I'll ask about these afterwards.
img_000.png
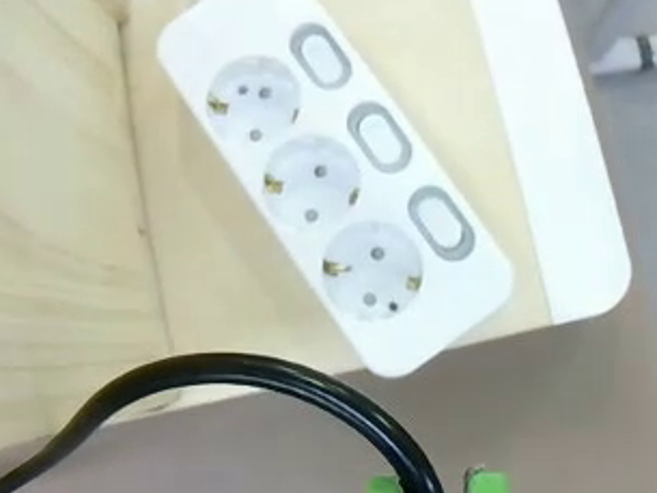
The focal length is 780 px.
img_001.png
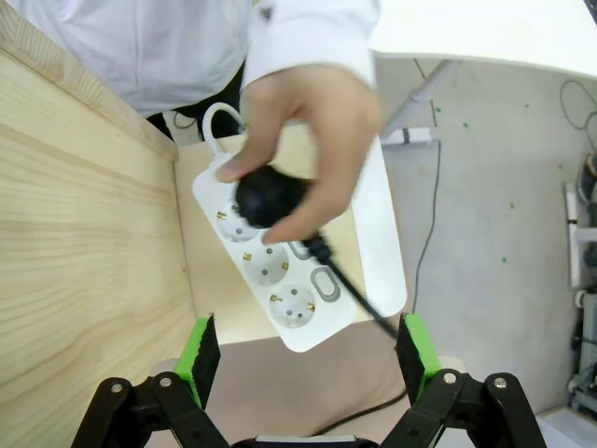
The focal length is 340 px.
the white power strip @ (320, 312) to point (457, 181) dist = 128.6 cm
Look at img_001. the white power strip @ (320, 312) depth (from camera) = 28.1 cm
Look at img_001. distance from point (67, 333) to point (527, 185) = 173.8 cm
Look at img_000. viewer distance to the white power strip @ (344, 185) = 30.9 cm
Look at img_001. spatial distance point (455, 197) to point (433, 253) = 26.2 cm
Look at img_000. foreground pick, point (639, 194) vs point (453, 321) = point (453, 321)
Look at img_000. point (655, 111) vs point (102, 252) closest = point (102, 252)
